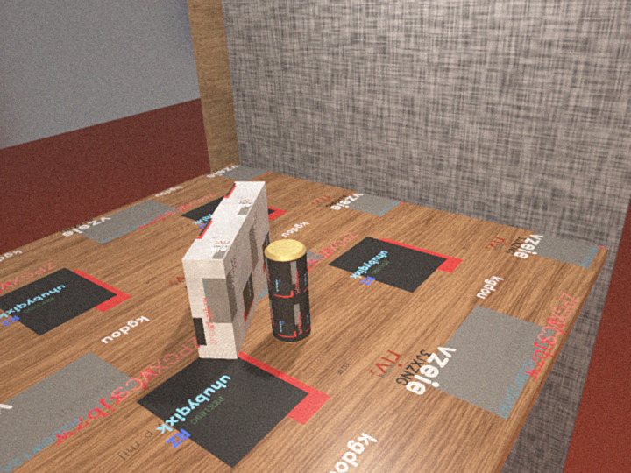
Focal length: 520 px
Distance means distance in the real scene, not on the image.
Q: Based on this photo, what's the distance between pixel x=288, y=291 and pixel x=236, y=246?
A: 8.8 centimetres
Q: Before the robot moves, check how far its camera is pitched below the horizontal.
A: 27°
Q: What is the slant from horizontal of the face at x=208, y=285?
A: 90°
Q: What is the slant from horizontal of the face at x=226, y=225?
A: 0°
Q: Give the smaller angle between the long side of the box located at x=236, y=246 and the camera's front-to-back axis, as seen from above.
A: 7°
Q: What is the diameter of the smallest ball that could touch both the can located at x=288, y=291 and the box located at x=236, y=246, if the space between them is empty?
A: 3.7 centimetres
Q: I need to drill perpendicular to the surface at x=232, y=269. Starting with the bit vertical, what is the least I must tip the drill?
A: 90°
